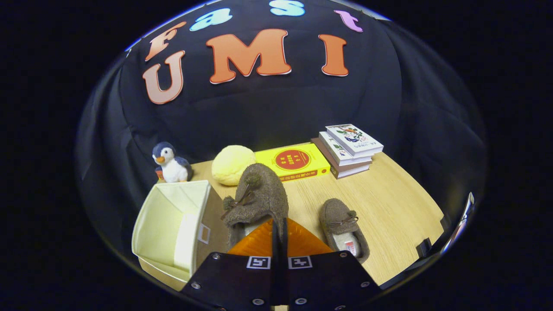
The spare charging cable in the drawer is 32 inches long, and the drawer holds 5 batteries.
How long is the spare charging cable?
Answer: The spare charging cable is 32 inches long.
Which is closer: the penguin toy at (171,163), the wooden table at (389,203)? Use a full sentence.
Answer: Of the penguin toy at (171,163) and the wooden table at (389,203), the one in front from the camera's view is the wooden table.
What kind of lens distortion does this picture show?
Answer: Strong fisheye curvature with dark corners
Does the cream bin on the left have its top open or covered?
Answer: Open
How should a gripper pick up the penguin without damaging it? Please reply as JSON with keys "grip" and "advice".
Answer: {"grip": "gentle", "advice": "Close softly around the body and lift straight up, without pulling on the beak or wings."}
